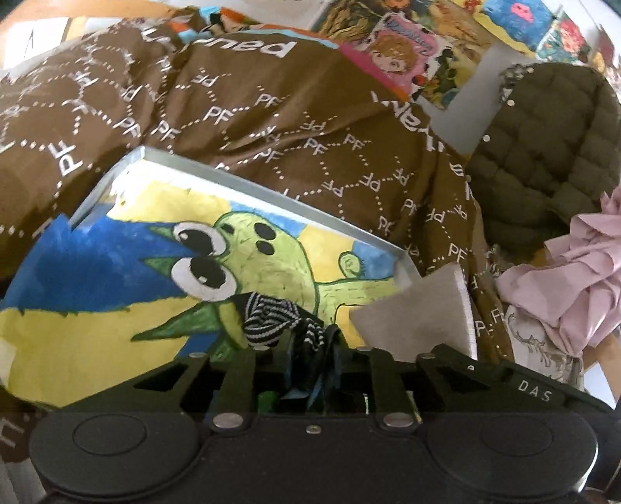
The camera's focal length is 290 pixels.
Please tell me the depth of point 424,149 as seen from the camera. Give it in m. A rough figure will do.
0.49
Along the viewing direction, how far away is point 257,211? Give it in m. A rough figure will do.
0.31
Compute the norm of the vector from point 257,211 to point 538,113. Give it in m. A rough figure will do.
0.75
Depth estimate for point 538,113, please. Give it in m. A rough figure will do.
0.50
